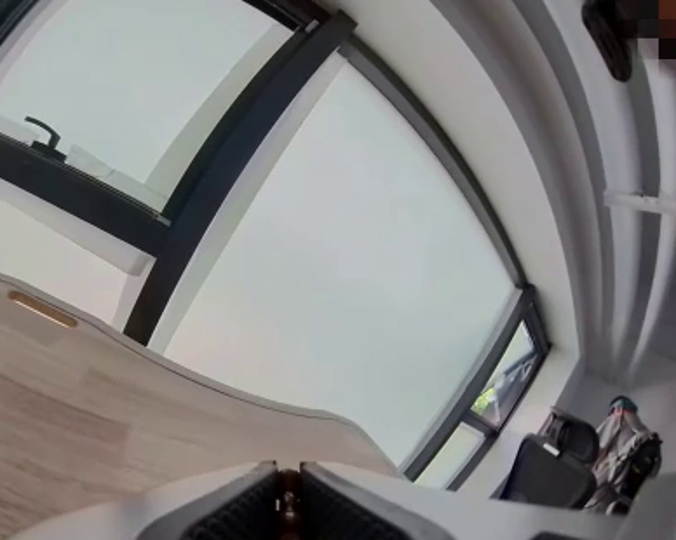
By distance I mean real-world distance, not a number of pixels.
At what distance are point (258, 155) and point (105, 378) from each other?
2.353 feet

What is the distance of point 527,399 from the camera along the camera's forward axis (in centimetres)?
189.6

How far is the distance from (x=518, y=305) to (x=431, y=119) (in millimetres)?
1197

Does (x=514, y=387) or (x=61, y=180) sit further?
(x=514, y=387)

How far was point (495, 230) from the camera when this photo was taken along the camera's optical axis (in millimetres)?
1295

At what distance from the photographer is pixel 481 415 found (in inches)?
68.20

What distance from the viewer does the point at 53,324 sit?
8.55 inches

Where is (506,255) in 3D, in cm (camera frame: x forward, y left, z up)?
(140.2, -92.1, 11.2)

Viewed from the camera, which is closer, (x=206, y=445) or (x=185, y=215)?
(x=206, y=445)

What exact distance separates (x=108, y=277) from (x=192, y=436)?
1.985ft

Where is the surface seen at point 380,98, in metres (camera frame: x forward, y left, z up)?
(0.949, -0.172, 0.636)

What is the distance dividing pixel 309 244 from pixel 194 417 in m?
0.678

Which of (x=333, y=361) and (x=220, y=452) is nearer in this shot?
(x=220, y=452)

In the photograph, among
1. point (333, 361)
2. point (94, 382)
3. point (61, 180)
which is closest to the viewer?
point (94, 382)

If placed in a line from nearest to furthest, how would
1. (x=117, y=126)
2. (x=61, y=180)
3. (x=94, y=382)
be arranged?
(x=94, y=382) < (x=61, y=180) < (x=117, y=126)

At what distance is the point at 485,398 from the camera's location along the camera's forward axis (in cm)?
185.8

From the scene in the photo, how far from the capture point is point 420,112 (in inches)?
38.32

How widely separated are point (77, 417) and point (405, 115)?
1226 millimetres

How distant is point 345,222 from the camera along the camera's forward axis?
92.9 centimetres

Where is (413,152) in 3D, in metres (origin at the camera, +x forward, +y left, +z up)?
(1.044, -0.301, 0.464)

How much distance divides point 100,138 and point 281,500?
2.933 feet

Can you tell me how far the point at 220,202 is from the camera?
62.7 centimetres

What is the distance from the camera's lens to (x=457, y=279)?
126.6 cm
